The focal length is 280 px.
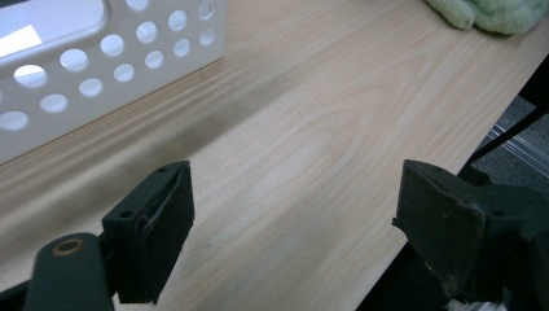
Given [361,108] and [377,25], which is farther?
[377,25]

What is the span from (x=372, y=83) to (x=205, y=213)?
128 millimetres

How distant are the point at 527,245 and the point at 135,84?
15.2 centimetres

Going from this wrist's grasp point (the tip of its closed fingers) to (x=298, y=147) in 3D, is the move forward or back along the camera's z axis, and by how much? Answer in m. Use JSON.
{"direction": "forward", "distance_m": 0.032}

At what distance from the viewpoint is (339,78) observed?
17.5 cm

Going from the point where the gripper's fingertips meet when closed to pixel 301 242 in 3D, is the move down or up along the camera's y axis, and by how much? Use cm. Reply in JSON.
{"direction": "down", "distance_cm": 3.0}

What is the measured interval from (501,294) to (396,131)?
109 millimetres

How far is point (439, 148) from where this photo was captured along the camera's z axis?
0.159 m

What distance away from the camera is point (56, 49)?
0.321ft

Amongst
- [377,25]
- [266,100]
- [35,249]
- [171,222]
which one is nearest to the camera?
[171,222]

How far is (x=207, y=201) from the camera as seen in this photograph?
4.90 inches

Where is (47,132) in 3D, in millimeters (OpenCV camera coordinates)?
(-100, -10, 122)

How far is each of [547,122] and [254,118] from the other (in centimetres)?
147.4

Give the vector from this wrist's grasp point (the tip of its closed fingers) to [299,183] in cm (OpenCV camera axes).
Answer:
(0.3, 0.6, 2.2)

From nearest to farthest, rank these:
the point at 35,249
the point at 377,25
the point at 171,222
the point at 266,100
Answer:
1. the point at 171,222
2. the point at 35,249
3. the point at 266,100
4. the point at 377,25

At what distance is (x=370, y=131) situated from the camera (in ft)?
0.516

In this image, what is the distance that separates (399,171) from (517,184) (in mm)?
1148

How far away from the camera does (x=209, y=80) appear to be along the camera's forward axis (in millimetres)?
159

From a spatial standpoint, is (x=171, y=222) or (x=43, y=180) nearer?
(x=171, y=222)

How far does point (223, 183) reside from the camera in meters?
0.130

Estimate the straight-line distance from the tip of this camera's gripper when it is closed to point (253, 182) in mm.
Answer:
28

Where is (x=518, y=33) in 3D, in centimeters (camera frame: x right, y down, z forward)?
(18.7, -9.4, 21.4)

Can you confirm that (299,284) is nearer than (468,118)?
Yes

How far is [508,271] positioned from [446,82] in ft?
0.529

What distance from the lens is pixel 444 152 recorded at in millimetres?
158

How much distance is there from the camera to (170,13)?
11.8 cm

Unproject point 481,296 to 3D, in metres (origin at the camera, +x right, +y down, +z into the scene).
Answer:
(0.047, 0.032, 0.063)
